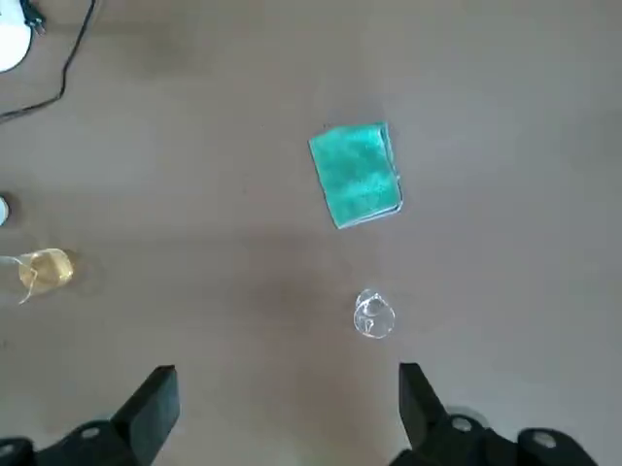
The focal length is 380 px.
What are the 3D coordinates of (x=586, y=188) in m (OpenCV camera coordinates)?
(0.409, -0.069, 0.556)

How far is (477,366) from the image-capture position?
0.61 metres

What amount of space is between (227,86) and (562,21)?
493 mm

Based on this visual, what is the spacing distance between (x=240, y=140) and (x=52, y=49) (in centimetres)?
34.2

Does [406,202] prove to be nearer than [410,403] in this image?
No

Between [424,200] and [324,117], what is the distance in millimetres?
201

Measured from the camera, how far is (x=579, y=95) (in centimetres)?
53.9

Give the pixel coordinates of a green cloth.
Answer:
(355,173)

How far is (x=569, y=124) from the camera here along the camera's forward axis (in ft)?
1.79

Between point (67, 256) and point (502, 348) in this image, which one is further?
point (67, 256)

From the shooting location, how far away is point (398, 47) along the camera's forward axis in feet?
1.82

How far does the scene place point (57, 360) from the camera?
695 millimetres

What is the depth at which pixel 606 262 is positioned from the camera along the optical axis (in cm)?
56.9

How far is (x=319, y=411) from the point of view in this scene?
2.146 ft

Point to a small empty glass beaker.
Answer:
(372, 316)

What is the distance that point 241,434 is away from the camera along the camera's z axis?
677mm

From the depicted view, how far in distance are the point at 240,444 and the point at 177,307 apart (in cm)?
27.7

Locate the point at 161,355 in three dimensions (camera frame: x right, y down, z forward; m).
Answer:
(-0.269, 0.217, 0.671)

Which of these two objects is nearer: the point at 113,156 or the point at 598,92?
the point at 598,92
